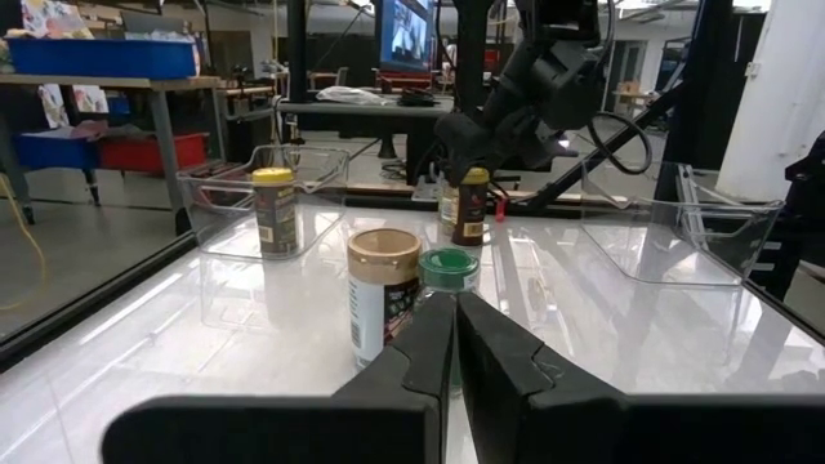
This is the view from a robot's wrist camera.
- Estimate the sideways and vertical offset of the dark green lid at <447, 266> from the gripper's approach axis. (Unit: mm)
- right 11 millimeters and down 62 millimeters
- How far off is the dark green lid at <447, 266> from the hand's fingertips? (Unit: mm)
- 180 millimeters
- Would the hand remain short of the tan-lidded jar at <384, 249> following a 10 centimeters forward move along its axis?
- yes
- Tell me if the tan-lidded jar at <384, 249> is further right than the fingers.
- no
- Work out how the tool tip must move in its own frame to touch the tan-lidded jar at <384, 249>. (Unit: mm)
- left 35 millimeters, down 63 millimeters and forward 201 millimeters
